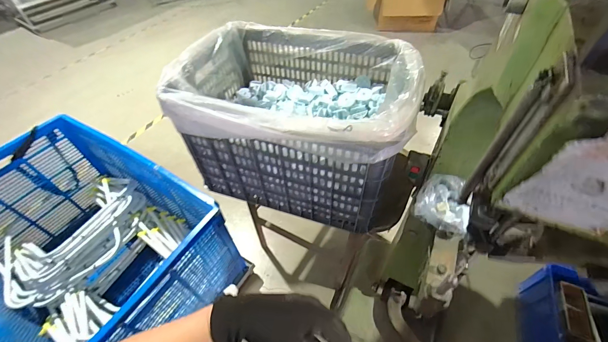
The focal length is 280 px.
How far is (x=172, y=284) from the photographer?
3.036 ft

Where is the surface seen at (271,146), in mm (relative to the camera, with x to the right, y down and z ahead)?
(-80, -60, 695)

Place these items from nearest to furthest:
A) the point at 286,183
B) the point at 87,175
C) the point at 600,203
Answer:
the point at 600,203, the point at 286,183, the point at 87,175

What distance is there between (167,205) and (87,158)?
54.3 centimetres

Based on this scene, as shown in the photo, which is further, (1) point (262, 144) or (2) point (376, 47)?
(2) point (376, 47)

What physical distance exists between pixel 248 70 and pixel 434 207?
0.802 m

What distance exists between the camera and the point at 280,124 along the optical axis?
0.578 m

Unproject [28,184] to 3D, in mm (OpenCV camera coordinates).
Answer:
(-1360, 67, 1392)

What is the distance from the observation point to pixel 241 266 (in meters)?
1.332

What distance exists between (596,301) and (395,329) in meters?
0.892

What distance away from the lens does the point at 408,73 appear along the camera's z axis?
706 mm

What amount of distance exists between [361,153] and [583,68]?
42.7cm

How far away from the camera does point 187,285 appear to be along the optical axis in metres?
0.996

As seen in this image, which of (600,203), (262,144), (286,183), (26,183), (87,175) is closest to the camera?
(600,203)

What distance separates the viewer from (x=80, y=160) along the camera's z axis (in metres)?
1.572

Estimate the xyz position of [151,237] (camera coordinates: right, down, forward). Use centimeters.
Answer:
(-72.4, 31.5, 133.4)

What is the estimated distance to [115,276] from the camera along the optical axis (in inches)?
53.99

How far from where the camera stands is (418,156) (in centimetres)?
74.1

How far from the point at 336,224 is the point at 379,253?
544 millimetres

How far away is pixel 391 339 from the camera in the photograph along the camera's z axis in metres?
1.181

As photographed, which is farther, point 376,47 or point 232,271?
point 232,271

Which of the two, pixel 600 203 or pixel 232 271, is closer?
pixel 600 203

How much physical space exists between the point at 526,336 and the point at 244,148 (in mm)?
1506
